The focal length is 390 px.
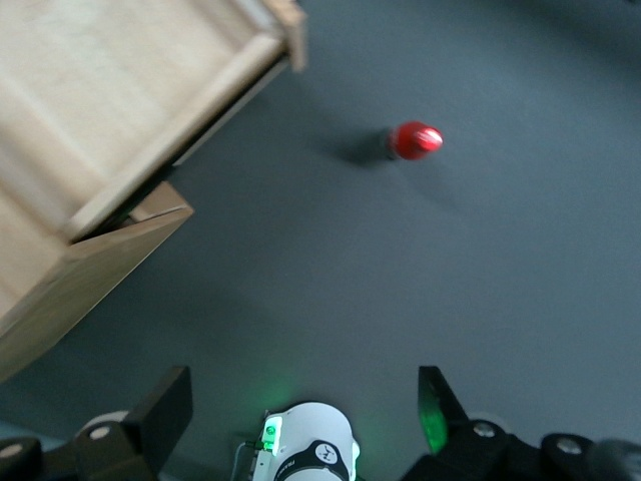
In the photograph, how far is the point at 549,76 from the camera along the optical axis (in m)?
0.609

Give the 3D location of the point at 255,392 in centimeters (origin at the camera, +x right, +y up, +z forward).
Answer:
(-12.9, -28.2, 71.7)

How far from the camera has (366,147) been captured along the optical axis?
0.624 m

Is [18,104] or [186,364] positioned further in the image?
[186,364]

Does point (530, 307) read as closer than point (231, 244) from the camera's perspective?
No

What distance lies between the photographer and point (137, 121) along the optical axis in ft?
1.156

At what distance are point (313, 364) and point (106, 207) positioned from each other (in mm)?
475

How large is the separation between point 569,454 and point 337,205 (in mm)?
570

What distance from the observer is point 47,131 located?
355 mm

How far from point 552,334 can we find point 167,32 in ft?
2.504

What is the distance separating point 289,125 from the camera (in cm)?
61.3

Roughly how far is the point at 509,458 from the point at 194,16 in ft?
1.241

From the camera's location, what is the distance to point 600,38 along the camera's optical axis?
59.9cm

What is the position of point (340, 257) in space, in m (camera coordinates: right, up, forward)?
(0.025, -0.028, 0.664)

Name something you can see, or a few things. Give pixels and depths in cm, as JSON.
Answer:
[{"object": "drawer", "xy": [121, 109], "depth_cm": 35.1}, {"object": "small red bottle", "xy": [415, 140], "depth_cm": 44.9}]

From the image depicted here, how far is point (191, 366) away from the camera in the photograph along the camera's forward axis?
0.701 meters

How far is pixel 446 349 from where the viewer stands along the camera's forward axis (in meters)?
0.711

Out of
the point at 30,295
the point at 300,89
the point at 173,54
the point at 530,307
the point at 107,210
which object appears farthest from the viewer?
the point at 530,307
